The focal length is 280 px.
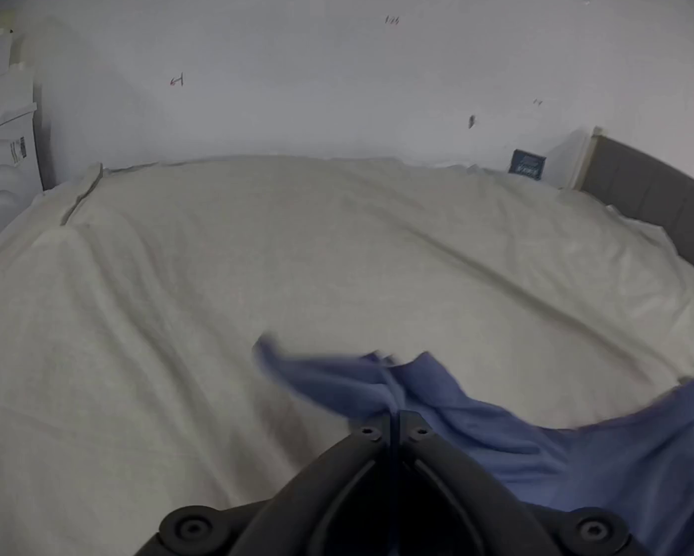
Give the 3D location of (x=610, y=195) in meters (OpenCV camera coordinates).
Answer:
(0.990, -0.338, 0.735)

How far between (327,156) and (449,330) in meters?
0.772

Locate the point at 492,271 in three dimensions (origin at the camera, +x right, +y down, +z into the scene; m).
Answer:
(0.185, -0.010, 0.330)

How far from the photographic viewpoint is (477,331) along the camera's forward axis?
0.248 m

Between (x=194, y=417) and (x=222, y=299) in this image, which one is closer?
(x=194, y=417)

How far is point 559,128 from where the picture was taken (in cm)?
84.0

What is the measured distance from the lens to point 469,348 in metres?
0.231

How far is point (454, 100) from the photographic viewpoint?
791 mm

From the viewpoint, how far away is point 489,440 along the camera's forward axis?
147 millimetres

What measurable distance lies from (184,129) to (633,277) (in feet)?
4.138

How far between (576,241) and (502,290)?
344 millimetres

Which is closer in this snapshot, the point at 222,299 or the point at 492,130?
the point at 222,299

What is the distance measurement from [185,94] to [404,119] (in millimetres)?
710

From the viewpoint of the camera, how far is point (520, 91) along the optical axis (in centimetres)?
76.1

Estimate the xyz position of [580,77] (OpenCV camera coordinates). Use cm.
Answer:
(90.2, -85.2, 69.1)

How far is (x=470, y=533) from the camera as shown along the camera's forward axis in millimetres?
40

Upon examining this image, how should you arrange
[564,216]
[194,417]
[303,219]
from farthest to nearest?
[564,216] → [303,219] → [194,417]

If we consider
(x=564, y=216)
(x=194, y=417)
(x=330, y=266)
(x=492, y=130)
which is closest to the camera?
(x=194, y=417)

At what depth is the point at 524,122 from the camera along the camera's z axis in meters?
0.836

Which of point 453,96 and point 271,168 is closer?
point 271,168

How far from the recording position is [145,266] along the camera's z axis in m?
0.288

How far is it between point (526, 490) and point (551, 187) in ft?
3.325

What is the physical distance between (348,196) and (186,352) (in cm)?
38.1
